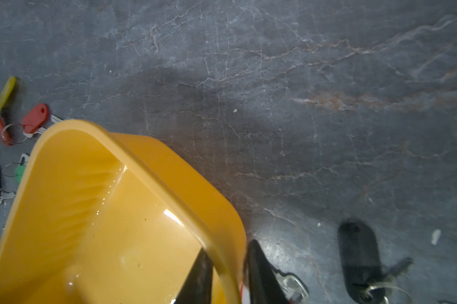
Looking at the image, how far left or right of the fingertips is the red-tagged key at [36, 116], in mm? About 237 millimetres to the left.
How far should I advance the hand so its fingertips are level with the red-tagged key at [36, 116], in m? The red-tagged key at [36, 116] is 0.144 metres ahead.
